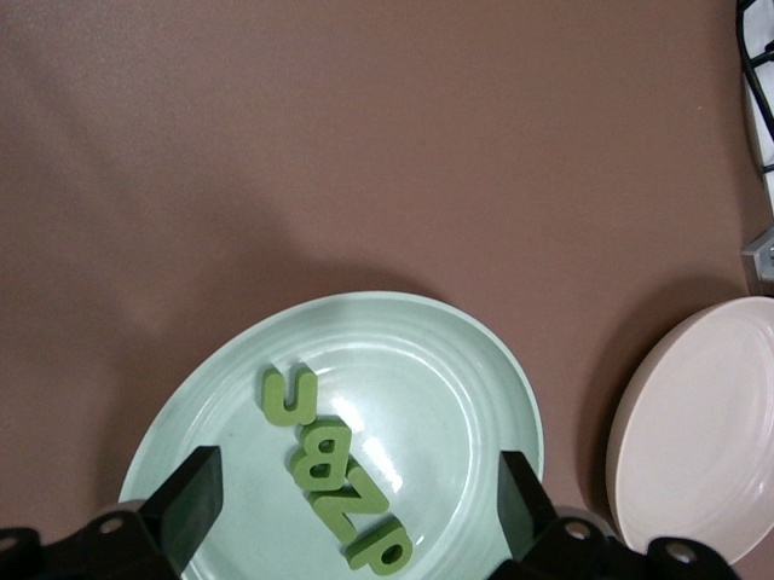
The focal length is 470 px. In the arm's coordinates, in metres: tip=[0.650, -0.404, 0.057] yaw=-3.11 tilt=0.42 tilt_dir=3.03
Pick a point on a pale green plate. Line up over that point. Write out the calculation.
Pale green plate: pixel (431, 395)
Spot straight below the gripper: (321, 417)
Gap right in the picture ≈ 0.058 m
Gap up in the picture ≈ -0.001 m
Picture right, in the arm's axes = (cos(yaw), sin(yaw)) = (cos(-3.11), sin(-3.11)) = (-1.000, -0.032)
Picture up, in the arm's axes = (-sin(yaw), cos(yaw)) = (0.032, -1.000)
Move = gap right × picture right + gap up × picture up = 0.058 × (-1.000, -0.032) + (-0.001) × (0.032, -1.000) = (-0.058, -0.001) m
Target = tip + move = (0.650, -0.404) + (-0.058, -0.001) = (0.592, -0.405) m
Distance to move = √((-0.058)² + (-0.001)²) = 0.058 m
Lined up before moving (within 0.02 m)? 0.058 ≥ 0.02, so no
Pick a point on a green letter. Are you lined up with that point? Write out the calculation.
Green letter: pixel (302, 411)
Spot straight below the gripper: (321, 417)
Gap right in the picture ≈ -0.009 m
Gap up in the picture ≈ 0.005 m
Picture right, in the arm's axes = (cos(yaw), sin(yaw)) = (cos(-3.11), sin(-3.11)) = (-1.000, -0.032)
Picture up, in the arm's axes = (-sin(yaw), cos(yaw)) = (0.032, -1.000)
Move = gap right × picture right + gap up × picture up = -0.009 × (-1.000, -0.032) + 0.005 × (0.032, -1.000) = (0.009, -0.005) m
Target = tip + move = (0.650, -0.404) + (0.009, -0.005) = (0.659, -0.409) m
Distance to move = √(0.009² + (-0.005)²) = 0.010 m
Lined up (within 0.02 m)? 0.010 < 0.02, so yes
